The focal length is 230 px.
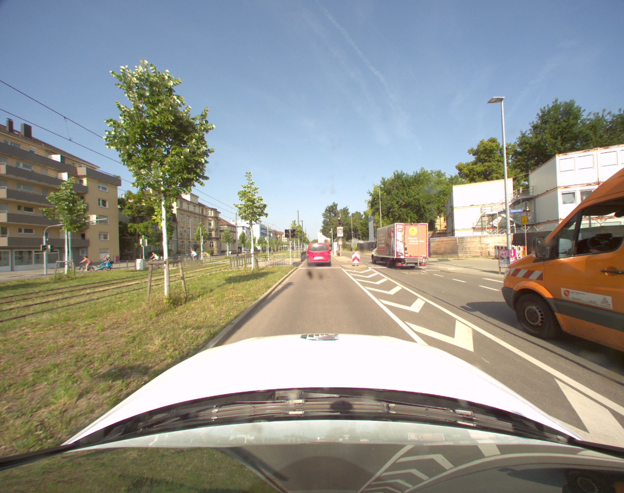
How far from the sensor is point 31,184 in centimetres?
3063

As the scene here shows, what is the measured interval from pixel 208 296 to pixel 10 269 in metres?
40.0

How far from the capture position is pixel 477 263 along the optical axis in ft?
55.6

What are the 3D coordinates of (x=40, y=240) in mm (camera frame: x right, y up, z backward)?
(-35550, 615, -30088)

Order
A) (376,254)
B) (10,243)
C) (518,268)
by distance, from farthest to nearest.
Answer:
(10,243)
(376,254)
(518,268)

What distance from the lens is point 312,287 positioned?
8675mm

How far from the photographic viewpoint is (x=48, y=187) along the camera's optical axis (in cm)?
3259

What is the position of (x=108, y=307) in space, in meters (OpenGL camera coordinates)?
(-5.98, -1.77, -6.71)

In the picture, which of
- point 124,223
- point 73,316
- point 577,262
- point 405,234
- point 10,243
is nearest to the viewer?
point 577,262

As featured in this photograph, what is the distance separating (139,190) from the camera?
5.69m

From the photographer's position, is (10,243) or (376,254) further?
(10,243)

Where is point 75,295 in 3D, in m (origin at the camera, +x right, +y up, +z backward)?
(-9.41, -1.95, -9.13)

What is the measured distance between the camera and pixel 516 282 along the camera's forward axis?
4192 mm

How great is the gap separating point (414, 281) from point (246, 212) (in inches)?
406

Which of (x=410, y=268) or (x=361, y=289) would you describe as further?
(x=410, y=268)

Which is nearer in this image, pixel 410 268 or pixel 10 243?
pixel 410 268

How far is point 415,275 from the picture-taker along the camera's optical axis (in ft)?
40.2

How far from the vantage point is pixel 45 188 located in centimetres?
3220

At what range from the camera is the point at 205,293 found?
735cm

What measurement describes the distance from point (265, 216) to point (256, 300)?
993cm

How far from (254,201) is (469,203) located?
27.1m

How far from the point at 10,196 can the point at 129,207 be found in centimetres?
1654

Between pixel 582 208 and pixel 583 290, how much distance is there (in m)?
1.08
